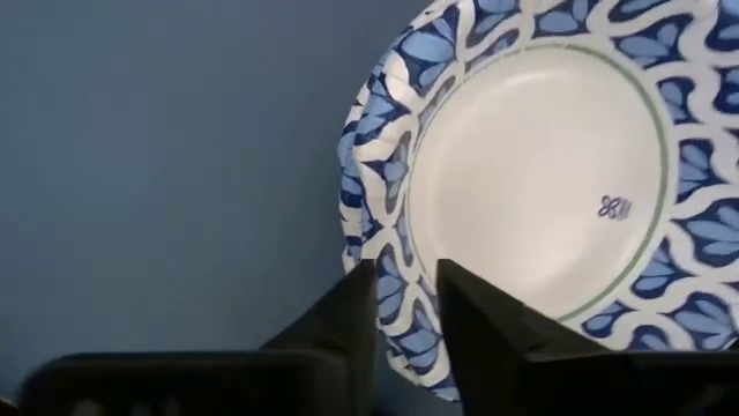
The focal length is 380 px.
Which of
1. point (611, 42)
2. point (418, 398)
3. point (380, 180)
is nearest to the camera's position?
point (380, 180)

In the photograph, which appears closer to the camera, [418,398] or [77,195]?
[77,195]

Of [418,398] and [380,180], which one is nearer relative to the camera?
[380,180]

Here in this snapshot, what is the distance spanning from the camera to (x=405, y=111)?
10.6 centimetres

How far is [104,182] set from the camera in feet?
0.554

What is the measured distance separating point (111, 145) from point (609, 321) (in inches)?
8.81

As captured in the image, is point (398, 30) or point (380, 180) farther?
point (398, 30)

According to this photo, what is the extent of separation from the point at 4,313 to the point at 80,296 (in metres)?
0.035

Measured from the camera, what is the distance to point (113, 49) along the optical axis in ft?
0.518

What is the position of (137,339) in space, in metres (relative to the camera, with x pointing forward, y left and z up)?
(0.186, 0.118, -0.064)

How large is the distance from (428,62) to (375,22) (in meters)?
0.077

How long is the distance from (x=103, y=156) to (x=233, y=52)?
0.075 meters

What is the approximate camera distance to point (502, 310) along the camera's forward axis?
73mm

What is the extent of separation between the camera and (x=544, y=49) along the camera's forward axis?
0.426 feet

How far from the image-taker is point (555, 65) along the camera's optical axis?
0.135 metres

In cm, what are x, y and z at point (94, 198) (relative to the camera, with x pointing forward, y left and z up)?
(17.0, 12.8, 0.6)

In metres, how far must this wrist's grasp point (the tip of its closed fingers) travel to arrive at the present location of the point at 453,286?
0.023

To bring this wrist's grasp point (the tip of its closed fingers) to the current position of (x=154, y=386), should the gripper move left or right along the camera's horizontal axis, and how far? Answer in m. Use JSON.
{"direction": "left", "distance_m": 0.031}

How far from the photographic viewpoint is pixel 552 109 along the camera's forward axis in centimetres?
14.2

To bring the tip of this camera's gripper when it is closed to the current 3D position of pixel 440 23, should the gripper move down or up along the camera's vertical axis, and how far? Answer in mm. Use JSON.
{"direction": "up", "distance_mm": 71}

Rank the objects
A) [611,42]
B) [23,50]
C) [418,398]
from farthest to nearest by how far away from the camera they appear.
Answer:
[418,398] → [23,50] → [611,42]

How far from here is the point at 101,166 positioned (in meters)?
0.167

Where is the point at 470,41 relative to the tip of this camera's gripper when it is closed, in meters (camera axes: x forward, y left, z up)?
(0.004, -0.020, 0.071)

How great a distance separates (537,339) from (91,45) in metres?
0.197

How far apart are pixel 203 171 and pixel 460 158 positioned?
4.55 inches

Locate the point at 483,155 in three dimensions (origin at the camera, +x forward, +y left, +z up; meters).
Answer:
(0.146, -0.043, 0.022)

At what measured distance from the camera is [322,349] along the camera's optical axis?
0.189 feet
